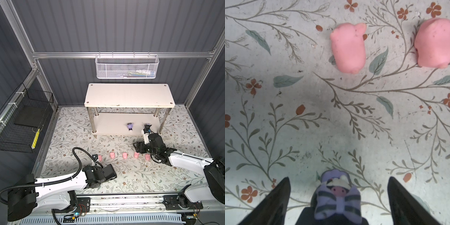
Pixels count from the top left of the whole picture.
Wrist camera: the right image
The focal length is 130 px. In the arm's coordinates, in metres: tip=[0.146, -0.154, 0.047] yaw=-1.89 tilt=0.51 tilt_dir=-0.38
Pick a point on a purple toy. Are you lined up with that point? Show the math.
Purple toy: at (337, 201)
Going straight down, the gripper lands at: (337, 185)
Gap right in the image ~ 0.000 m
Gap up in the image ~ -0.003 m
Image right, in the arm's axes = (cos(yaw), sin(yaw)) = (cos(-1.89), sin(-1.89)) = (-0.314, -0.949)
Image up, in the arm's axes = (-sin(yaw), cos(yaw)) = (0.949, -0.314)
Move = gap right * image right + gap up * image up = 0.000 * (-0.314, -0.949) + (-0.003) * (0.949, -0.314) = (-0.003, 0.001) m
Target = tip + move = (0.146, -0.154) + (-0.003, 0.001) = (0.143, -0.153) m
Length of the move = sqrt((-0.003)**2 + 0.001**2) = 0.003 m
Lined up (within 0.02 m)? 0.003 < 0.02, so yes
